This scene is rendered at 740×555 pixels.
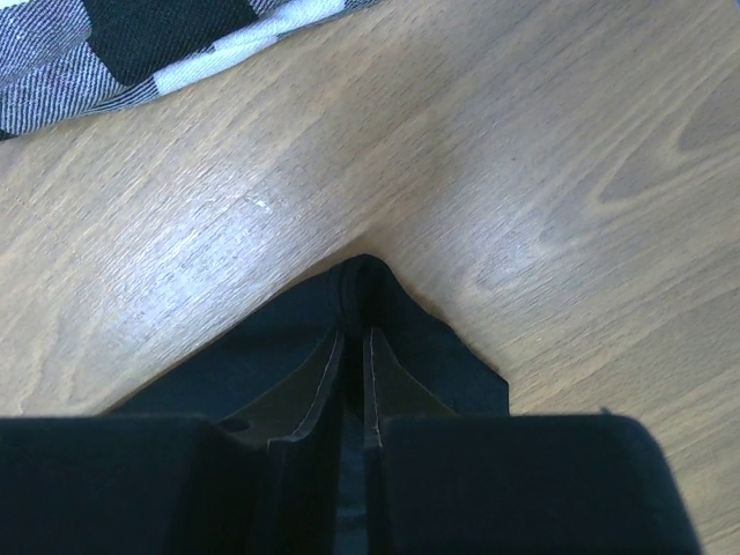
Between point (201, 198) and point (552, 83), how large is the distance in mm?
118

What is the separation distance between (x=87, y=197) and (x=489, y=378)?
15.8 centimetres

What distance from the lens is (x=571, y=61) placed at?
0.446ft

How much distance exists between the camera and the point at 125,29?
0.372 feet

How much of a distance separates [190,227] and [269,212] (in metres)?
0.029

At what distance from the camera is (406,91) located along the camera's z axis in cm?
14.0

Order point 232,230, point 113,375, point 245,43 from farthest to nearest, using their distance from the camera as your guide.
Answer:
point 113,375
point 232,230
point 245,43

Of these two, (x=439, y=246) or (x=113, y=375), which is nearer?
(x=439, y=246)

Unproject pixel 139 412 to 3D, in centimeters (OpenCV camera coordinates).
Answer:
(-9.5, 5.4, 18.3)

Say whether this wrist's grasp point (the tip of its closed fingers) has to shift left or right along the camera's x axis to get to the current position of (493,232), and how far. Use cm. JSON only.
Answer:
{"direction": "right", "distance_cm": 4.7}

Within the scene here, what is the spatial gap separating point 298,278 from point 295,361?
32 millimetres

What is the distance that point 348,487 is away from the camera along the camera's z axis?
0.193 metres

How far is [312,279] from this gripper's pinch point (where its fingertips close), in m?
0.028

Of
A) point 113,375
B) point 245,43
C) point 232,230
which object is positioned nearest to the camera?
point 245,43

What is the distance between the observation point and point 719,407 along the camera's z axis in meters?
0.180

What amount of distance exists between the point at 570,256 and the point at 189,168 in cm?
13.3

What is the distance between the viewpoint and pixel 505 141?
0.475 ft

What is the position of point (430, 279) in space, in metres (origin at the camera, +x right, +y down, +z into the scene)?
(0.020, 0.000, 0.162)

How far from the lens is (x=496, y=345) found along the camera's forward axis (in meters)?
0.171

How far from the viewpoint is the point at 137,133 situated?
14.5cm

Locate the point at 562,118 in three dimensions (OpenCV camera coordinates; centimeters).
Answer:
(6.0, -5.1, 14.2)

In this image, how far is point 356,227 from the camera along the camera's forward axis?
0.511 feet

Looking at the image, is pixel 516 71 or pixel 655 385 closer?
pixel 516 71

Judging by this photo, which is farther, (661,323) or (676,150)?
(661,323)

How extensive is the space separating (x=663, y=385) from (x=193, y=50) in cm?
20.0

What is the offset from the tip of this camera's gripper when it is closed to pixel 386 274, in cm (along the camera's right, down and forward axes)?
(1.1, -2.2, 1.1)

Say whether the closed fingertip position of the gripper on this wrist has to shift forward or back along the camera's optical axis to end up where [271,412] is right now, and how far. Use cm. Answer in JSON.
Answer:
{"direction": "back", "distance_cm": 6.7}
